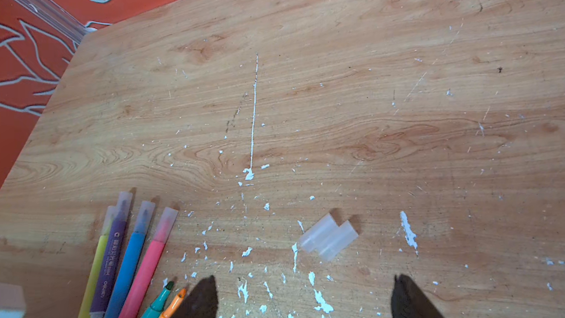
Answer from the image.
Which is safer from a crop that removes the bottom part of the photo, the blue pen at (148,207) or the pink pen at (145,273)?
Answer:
The blue pen.
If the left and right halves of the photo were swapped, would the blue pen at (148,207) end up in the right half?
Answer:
Yes.
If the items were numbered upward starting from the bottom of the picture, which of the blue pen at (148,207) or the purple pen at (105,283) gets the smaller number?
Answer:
The purple pen.
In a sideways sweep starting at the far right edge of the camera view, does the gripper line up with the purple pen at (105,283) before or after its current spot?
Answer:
After.
